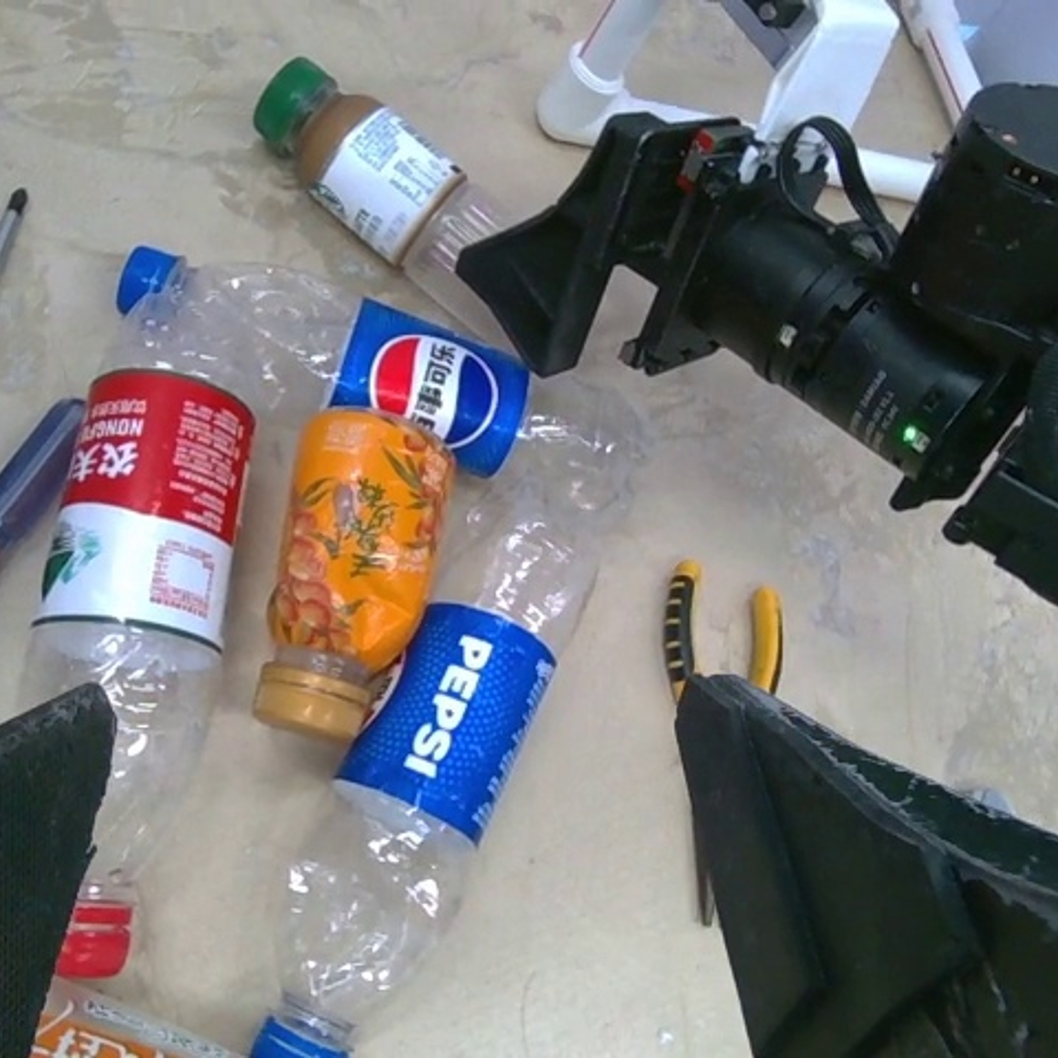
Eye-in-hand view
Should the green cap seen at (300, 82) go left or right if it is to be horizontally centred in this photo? right
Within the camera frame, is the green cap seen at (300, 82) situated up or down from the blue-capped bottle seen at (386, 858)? up
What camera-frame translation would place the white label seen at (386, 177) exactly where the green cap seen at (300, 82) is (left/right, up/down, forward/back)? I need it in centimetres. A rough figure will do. left by 4 cm, then up by 4 cm, then forward by 0 cm
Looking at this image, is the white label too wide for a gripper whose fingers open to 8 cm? no
